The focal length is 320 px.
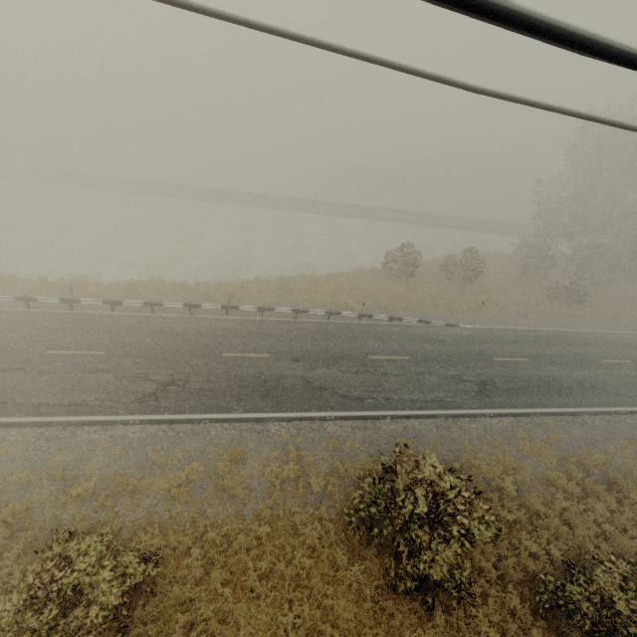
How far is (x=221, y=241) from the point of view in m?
31.0

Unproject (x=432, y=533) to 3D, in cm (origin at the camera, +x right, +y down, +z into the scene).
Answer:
(281, 531, 785)

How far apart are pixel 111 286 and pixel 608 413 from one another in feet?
92.6

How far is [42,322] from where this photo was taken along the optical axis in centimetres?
1571

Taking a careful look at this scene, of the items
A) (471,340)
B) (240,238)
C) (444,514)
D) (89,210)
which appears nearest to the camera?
(444,514)

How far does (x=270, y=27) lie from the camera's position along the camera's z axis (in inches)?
128

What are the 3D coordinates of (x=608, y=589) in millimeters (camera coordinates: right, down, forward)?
(6793, 6350, 7457)

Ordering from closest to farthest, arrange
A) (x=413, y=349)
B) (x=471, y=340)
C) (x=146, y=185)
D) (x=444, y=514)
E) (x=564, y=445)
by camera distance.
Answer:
1. (x=444, y=514)
2. (x=564, y=445)
3. (x=413, y=349)
4. (x=471, y=340)
5. (x=146, y=185)

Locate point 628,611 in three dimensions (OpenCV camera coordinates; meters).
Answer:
(6.85, 6.48, 7.04)

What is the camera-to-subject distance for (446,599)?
28.3 ft

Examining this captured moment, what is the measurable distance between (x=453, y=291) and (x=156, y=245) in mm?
26048

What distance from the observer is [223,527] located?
369 inches

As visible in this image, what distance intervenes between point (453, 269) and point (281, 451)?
2211cm

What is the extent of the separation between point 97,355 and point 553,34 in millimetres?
17017

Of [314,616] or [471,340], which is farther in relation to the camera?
[471,340]

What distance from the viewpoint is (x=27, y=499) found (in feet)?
30.3

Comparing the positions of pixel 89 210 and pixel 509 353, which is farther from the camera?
pixel 89 210

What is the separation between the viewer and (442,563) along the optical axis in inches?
275

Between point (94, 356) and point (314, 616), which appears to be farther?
point (94, 356)

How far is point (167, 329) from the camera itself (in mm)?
16500
